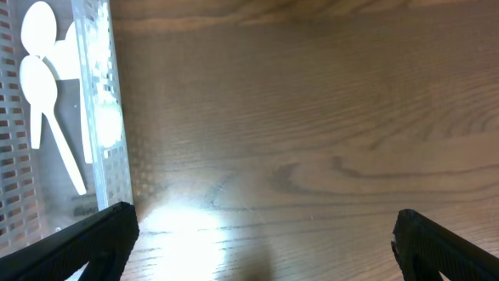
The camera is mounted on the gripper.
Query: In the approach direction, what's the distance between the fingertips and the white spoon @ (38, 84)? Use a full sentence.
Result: Projected onto the approach axis, the distance from the fingertips to the white spoon @ (38, 84) comes to 23 centimeters.
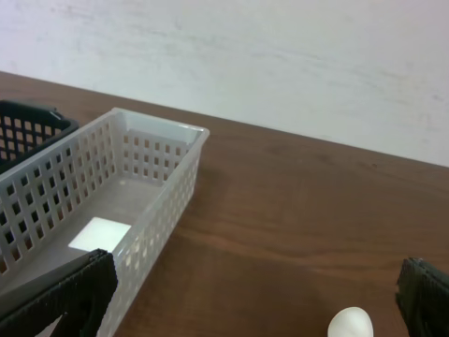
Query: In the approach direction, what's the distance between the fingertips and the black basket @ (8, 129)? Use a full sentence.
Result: Projected onto the approach axis, the distance from the fingertips to the black basket @ (8, 129) comes to 25 centimeters.
